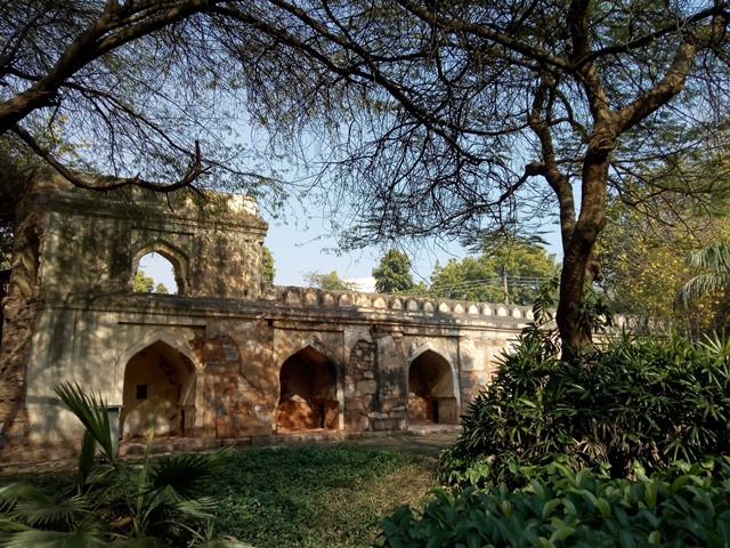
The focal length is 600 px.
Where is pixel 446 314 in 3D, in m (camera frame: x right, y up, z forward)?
(1.80, -0.89, 13.33)

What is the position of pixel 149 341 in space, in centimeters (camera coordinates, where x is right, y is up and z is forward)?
(-353, -111, 993)

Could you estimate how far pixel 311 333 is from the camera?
11.5m

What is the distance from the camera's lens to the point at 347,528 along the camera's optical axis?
4582mm

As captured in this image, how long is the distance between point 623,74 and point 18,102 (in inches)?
189

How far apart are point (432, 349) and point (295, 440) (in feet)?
12.6

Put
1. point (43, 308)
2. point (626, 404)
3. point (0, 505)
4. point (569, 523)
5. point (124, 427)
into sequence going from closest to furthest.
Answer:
point (569, 523) → point (0, 505) → point (626, 404) → point (43, 308) → point (124, 427)

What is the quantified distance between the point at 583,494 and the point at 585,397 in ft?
8.15

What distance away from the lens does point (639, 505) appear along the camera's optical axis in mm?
1931

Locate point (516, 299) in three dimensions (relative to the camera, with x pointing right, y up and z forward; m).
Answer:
(7.56, -1.28, 30.25)

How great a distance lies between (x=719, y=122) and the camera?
443cm

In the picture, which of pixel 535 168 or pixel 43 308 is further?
pixel 43 308

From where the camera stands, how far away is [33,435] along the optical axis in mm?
8828

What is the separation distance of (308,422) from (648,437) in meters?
9.54

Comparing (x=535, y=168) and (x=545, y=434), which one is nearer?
(x=545, y=434)

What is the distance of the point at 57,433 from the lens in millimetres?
8992

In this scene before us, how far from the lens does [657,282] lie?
13.9m

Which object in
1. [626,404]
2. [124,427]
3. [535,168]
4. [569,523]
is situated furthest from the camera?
[124,427]

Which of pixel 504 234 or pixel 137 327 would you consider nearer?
pixel 504 234

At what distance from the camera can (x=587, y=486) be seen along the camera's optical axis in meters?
2.22

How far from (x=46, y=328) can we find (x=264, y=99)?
6.21 meters

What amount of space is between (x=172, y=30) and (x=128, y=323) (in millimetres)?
6289

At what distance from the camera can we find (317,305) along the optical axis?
11.7 m
